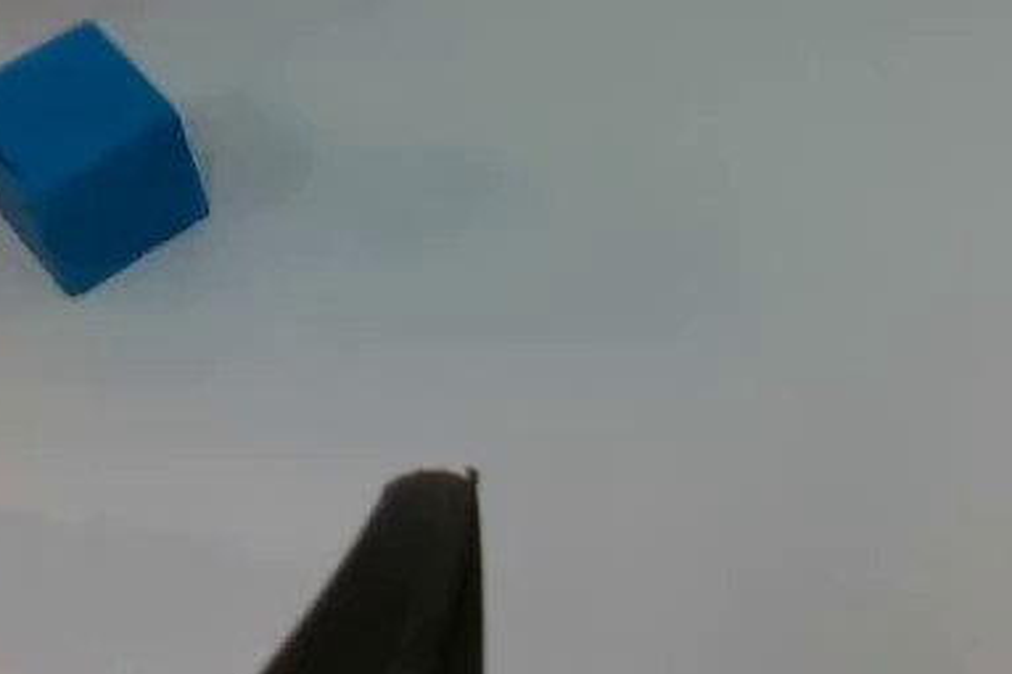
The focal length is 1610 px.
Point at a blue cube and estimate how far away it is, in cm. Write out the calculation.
Position in the image: (77, 144)
Endpoints: (22, 56), (144, 251)
Span in the image = sqrt((144 - 22)**2 + (251 - 56)**2) = 230 px
Actual span ~ 6.7 cm
Depth = focal length * actual span / span in the image = 1610 * 6.7 / 230 = 46.9 cm
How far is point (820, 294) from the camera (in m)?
0.473
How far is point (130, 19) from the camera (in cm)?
55.4
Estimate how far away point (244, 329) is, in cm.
47.2
